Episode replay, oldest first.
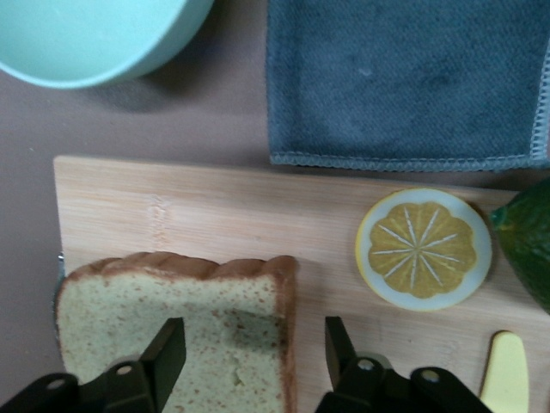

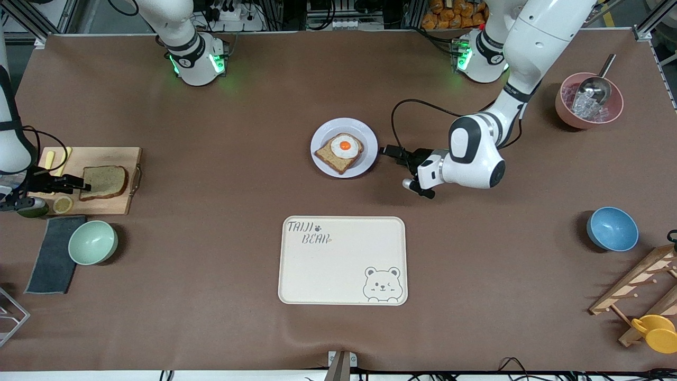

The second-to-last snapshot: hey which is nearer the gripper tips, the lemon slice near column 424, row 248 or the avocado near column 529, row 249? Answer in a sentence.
Pretty sure it's the lemon slice.
